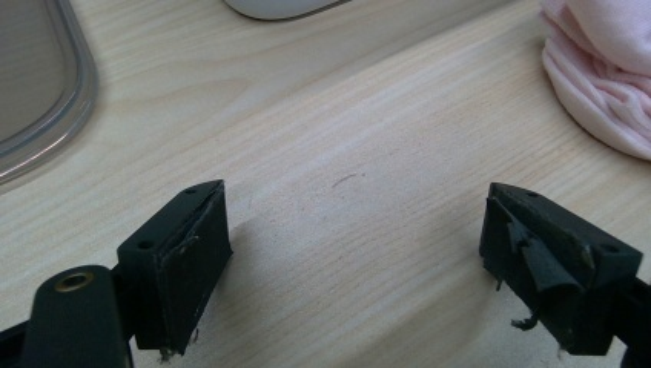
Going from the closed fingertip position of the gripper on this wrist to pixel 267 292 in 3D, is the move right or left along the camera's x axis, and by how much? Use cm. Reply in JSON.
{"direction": "left", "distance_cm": 2.6}

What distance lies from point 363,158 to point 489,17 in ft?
0.331

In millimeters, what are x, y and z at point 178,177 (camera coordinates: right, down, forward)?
(-51, -2, 115)

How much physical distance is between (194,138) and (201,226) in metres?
0.061

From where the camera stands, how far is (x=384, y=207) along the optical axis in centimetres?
10.9

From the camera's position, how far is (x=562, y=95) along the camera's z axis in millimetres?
128

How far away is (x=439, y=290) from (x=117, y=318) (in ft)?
0.264

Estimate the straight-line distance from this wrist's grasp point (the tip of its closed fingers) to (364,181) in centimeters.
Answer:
0.9

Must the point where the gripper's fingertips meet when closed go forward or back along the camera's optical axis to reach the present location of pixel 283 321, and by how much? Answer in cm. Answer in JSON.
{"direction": "back", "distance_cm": 2.1}

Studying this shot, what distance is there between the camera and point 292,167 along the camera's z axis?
0.116 meters

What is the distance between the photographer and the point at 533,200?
0.248ft

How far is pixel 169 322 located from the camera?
0.060 metres

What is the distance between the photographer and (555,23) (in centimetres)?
13.7

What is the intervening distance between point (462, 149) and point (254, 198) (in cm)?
7.6

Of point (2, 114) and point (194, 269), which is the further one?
point (2, 114)

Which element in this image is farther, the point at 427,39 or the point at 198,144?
the point at 427,39

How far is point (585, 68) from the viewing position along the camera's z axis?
0.127 m

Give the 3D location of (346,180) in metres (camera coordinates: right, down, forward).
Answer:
(0.007, -0.001, 0.114)

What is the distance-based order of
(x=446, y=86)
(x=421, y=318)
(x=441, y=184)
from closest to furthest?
(x=421, y=318)
(x=441, y=184)
(x=446, y=86)

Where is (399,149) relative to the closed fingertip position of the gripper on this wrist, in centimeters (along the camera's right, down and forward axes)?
(1.7, -2.0, 0.6)

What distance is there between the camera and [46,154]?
117 millimetres

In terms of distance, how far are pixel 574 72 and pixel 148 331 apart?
0.161 metres

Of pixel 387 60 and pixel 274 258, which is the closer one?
pixel 274 258

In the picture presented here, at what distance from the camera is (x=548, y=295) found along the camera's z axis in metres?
0.066

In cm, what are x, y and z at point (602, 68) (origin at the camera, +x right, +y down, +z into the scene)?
(10.5, -4.4, 12.5)

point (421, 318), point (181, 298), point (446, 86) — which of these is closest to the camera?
point (181, 298)

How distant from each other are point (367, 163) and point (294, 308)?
0.054m
